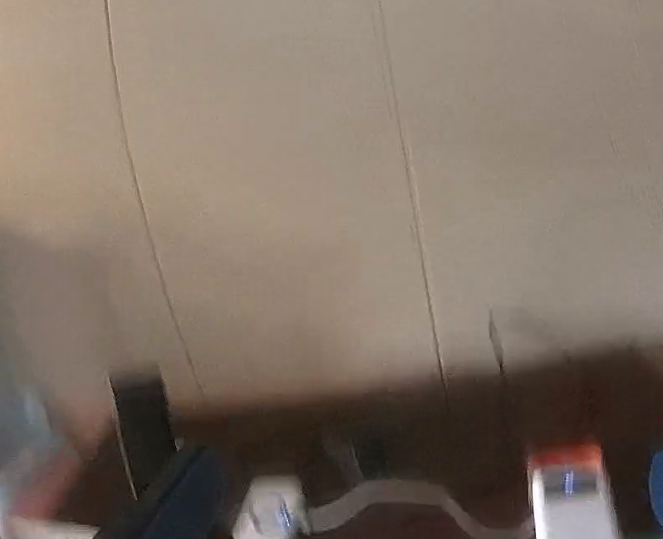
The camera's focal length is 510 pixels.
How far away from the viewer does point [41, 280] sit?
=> 79.8 centimeters
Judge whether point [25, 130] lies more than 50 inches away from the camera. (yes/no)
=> no
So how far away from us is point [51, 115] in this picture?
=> 70.2 centimeters
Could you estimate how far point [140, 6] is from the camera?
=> 62.9 centimeters
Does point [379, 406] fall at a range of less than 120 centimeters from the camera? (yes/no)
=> yes
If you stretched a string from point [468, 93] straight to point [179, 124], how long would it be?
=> 39.0 centimeters
